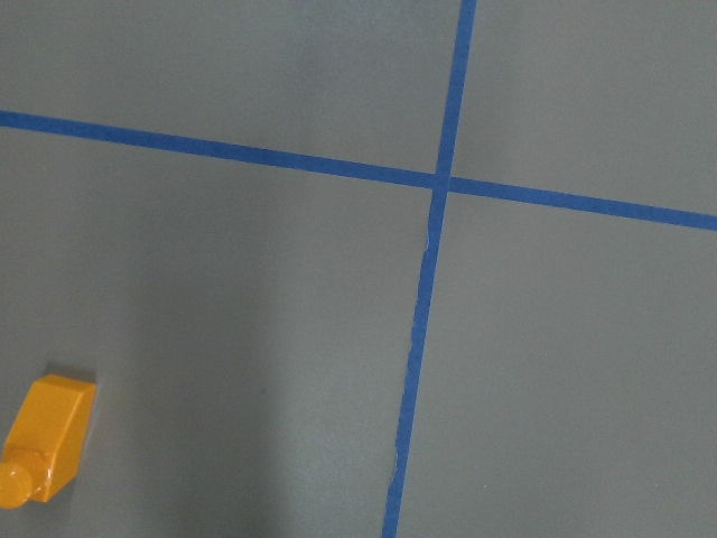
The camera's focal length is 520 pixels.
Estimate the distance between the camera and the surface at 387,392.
0.350 meters
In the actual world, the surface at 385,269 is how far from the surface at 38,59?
0.258 meters
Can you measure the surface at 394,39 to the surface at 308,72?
0.060 meters
